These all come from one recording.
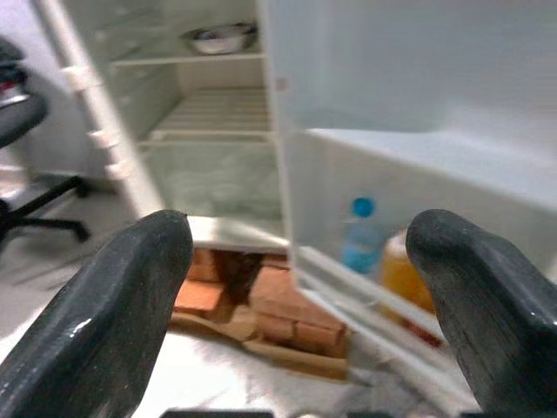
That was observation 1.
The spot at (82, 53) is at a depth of 658 mm.
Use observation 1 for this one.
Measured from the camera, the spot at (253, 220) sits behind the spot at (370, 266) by 343 mm.
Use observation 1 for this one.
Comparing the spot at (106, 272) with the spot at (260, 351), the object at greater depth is the spot at (260, 351).
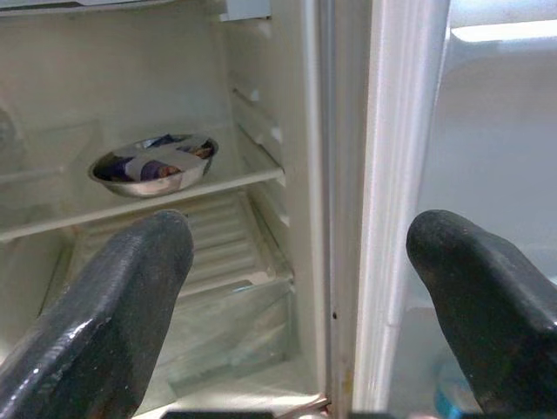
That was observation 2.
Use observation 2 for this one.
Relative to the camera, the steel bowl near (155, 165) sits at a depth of 444 mm.
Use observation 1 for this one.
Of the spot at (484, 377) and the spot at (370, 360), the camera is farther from the spot at (370, 360).
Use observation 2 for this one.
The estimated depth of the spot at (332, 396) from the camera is 560 mm.
